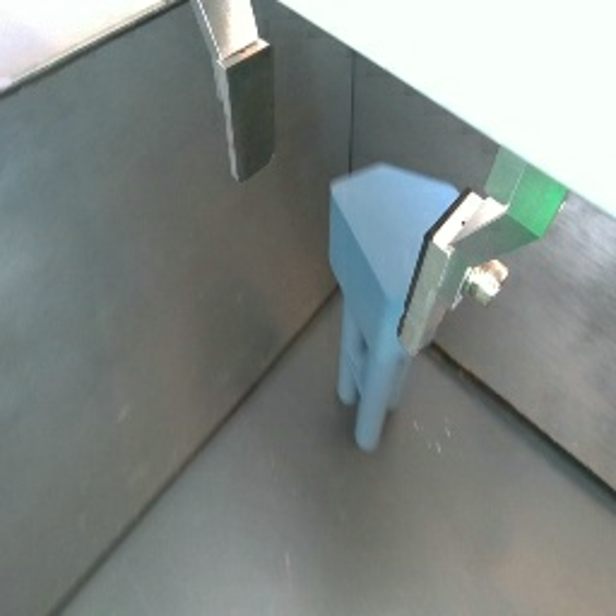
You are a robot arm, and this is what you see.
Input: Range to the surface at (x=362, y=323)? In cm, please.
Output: 19.6 cm
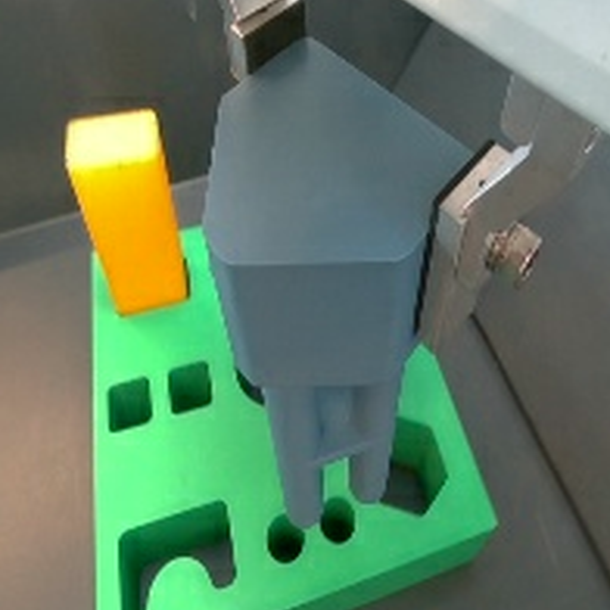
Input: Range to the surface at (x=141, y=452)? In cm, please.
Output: 30.3 cm
